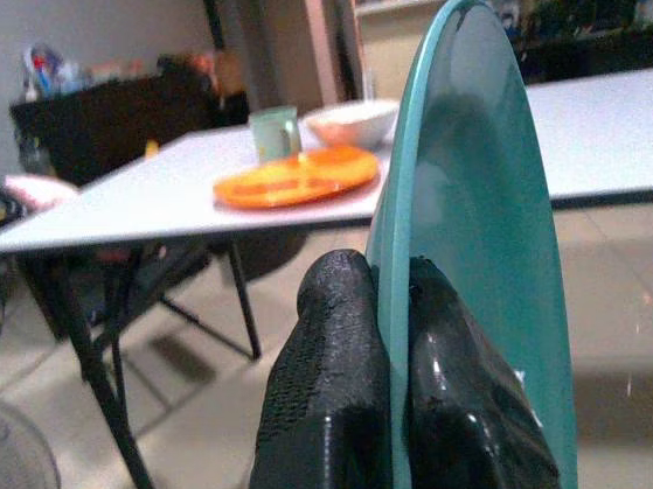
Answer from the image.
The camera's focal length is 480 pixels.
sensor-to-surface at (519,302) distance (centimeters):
20.2
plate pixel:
(486,193)
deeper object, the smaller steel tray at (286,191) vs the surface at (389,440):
Not visible.
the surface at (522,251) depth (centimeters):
20.0
